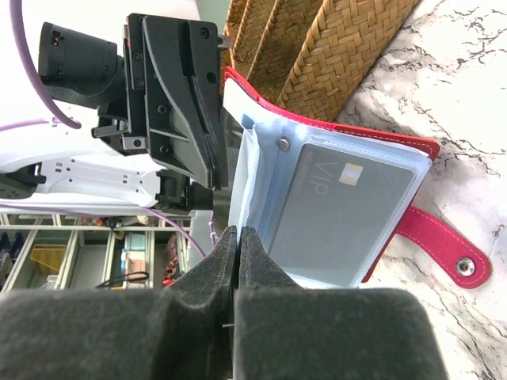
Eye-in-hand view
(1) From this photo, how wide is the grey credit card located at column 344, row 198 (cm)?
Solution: 5.4
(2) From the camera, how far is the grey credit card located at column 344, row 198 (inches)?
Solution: 5.9
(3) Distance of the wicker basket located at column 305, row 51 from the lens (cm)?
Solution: 21.5
